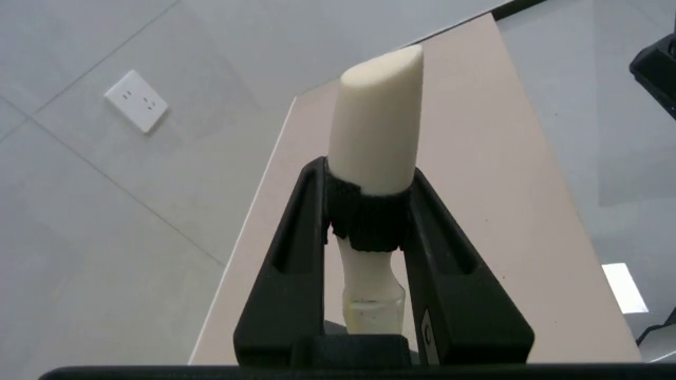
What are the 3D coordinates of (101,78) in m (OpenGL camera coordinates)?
(-0.398, 0.196, -0.580)

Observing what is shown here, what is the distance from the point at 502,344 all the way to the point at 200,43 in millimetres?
937

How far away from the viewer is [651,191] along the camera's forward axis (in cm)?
110.0

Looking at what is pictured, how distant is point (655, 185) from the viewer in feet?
3.634

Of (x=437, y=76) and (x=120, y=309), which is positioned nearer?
(x=120, y=309)

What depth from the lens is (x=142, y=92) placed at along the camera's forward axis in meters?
0.645

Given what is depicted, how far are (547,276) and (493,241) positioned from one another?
0.252 feet

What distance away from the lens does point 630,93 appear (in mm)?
1412

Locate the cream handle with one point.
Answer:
(377,116)

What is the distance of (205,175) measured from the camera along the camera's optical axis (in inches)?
28.56

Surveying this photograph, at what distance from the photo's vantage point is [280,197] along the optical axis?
800 mm

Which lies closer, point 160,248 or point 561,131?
point 160,248

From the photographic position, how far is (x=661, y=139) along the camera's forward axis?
3.965 feet

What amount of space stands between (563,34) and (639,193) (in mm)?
1195

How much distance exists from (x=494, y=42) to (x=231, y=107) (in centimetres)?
64.3

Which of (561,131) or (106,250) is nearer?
(106,250)

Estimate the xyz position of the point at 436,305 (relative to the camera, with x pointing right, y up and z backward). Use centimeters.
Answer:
(2.1, -2.3, -7.2)

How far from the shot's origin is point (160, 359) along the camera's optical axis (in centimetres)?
52.4
